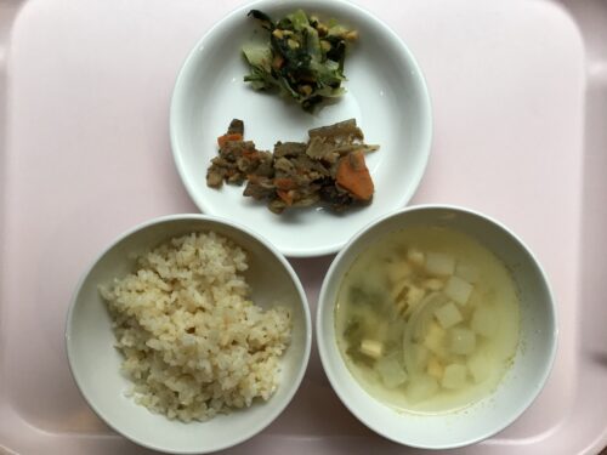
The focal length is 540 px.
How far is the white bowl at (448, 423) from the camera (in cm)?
30.6
